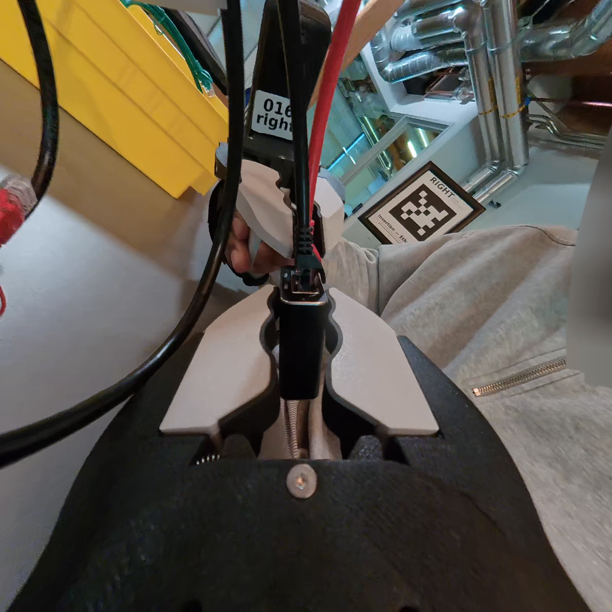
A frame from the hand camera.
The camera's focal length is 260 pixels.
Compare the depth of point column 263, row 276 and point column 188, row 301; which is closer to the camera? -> point column 188, row 301
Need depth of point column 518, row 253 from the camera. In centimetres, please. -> about 28.8 cm
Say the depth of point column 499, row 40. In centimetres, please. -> about 183.6 cm
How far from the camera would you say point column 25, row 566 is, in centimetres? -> about 7.2 cm
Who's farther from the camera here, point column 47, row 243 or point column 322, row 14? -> point column 322, row 14
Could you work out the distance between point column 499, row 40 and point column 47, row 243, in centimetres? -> about 294.8 cm
